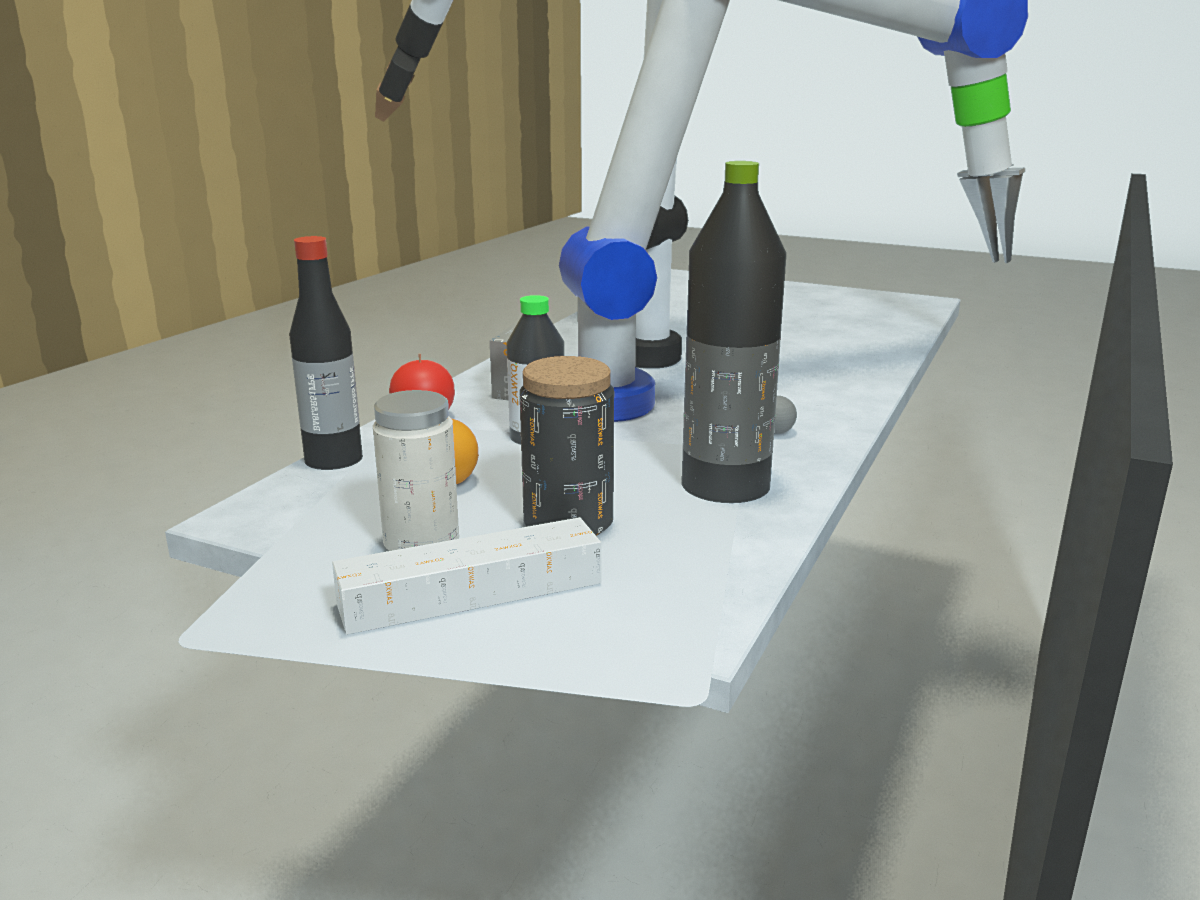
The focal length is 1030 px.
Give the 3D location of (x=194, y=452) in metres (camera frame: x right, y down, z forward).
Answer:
(-1.053, 0.006, 2.688)

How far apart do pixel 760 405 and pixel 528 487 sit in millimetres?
229

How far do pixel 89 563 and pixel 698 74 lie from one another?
1688 mm

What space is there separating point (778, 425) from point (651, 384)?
6.42 inches

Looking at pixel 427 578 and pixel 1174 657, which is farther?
pixel 1174 657

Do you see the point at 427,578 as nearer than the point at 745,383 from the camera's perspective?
Yes

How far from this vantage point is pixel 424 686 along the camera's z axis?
1.75 meters

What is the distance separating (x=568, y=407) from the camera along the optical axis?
2.832 feet

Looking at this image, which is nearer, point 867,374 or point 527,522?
point 527,522

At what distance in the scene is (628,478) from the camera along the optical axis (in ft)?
3.42

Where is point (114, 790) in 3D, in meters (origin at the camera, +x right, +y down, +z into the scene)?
(-0.711, 0.498, 1.515)

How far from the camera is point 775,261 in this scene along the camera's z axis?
912 millimetres

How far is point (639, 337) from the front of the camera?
1.37 m

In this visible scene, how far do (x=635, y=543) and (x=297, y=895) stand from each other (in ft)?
2.53

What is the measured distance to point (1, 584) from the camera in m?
2.06

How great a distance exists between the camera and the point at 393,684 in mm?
1755

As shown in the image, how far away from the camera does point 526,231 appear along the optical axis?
5.44 meters

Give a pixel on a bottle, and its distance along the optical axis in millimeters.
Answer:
(733, 345), 930 millimeters
